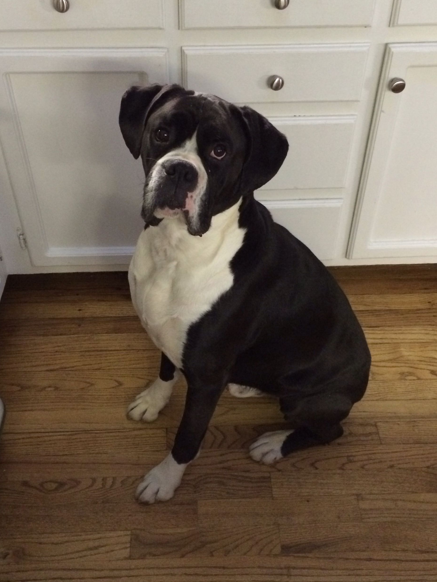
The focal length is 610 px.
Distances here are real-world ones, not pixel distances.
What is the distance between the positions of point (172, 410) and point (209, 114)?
2.75 feet

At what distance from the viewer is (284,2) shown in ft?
4.25

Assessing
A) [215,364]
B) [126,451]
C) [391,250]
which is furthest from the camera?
[391,250]

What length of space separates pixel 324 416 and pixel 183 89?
0.78m

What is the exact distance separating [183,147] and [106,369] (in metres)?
0.83

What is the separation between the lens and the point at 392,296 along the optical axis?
6.43 feet

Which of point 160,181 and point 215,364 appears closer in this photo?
point 160,181

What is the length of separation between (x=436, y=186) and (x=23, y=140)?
1100mm

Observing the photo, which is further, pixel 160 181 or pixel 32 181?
pixel 32 181

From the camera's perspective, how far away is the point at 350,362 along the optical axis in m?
1.38

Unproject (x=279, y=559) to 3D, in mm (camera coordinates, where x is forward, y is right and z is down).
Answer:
(1337, 132, 580)

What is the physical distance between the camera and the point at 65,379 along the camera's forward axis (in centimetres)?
167

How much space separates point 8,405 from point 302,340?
2.63ft

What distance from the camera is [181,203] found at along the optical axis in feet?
3.34

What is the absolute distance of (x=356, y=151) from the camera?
1597 millimetres

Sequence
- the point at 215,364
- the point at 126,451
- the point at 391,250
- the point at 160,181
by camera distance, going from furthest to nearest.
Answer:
the point at 391,250
the point at 126,451
the point at 215,364
the point at 160,181

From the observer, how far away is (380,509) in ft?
4.69

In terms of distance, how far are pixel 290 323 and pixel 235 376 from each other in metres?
0.21

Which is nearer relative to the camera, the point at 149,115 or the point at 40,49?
the point at 149,115

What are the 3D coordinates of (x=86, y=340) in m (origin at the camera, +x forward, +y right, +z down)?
(1.77, -0.38, 0.14)

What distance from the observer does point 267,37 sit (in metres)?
1.38

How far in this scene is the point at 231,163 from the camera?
1.07 m

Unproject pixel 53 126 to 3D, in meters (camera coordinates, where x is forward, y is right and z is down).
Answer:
(1.48, -0.40, -0.40)
